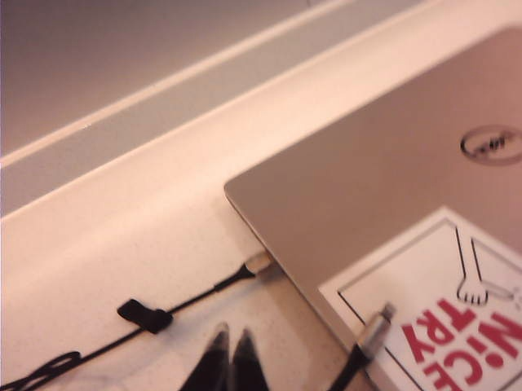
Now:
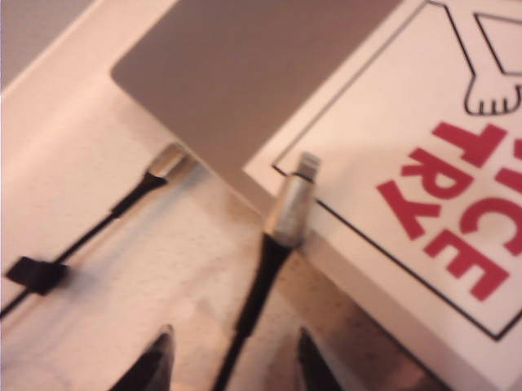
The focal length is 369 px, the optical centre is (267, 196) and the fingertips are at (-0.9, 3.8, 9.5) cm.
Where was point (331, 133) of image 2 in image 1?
[378, 284]
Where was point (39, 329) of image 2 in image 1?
[140, 358]
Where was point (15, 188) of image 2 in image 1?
[123, 242]
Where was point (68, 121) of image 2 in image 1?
[173, 203]
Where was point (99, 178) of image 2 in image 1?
[197, 255]
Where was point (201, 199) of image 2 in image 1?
[274, 294]
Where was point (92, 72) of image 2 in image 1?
[196, 170]
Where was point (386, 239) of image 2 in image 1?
[403, 359]
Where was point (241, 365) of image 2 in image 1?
out of view
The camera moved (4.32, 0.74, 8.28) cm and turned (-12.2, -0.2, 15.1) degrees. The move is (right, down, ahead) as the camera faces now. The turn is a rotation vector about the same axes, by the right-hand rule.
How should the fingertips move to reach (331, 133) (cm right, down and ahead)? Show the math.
Match in image 1: (378, 284)
Lens distortion: small
With the camera's turn undone = (378, 284) rotated by (12.2, 0.2, -15.1) degrees = (386, 173)
Shift in x = 386 − 331 = 55 px
Pixels from centre = 386 − 267 = 119 px
Depth = (focal length × move right − pixels from centre × move ahead) ÷ shift = (369 × 4.32 − 119 × 8.28) ÷ 55 = (1594.08 − 985.32) ÷ 55 = 608.76 ÷ 55 = 11.1 cm
Right of the camera = (x − centre x) × depth ÷ focal length = (331 − 267) × 11.1 ÷ 369 = 1.9 cm
Down from the camera = (y − centre y) × depth ÷ focal length = (133 − 196) × 11.1 ÷ 369 = -1.9 cm
Offset = (right, down, depth) − fingertips = (1.9, -1.9, 11.1) − (-0.9, 3.8, 9.5) = (2.8, -5.7, 1.6) cm
Would the fingertips close on that exact spot? no
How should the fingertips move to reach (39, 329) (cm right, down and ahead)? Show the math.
Match in image 1: (140, 358)
Lens distortion: small
With the camera's turn undone = (140, 358) rotated by (12.2, 0.2, -15.1) degrees = (184, 296)
Shift in x = 184 − 39 = 145 px
Pixels from centre = 184 − 267 = -83 px
Depth = (focal length × move right − pixels from centre × move ahead) ÷ shift = (369 × 4.32 − (-83) × 8.28) ÷ 145 = (1594.08 − (-687.24)) ÷ 145 = 2281.32 ÷ 145 = 15.7 cm
Right of the camera = (x − centre x) × depth ÷ focal length = (39 − 267) × 15.7 ÷ 369 = -9.7 cm
Down from the camera = (y − centre y) × depth ÷ focal length = (329 − 196) × 15.7 ÷ 369 = 5.7 cm
Offset = (right, down, depth) − fingertips = (-9.7, 5.7, 15.7) − (-0.9, 3.8, 9.5) = (-8.8, 1.9, 6.2) cm
Would the fingertips close on that exact spot? no
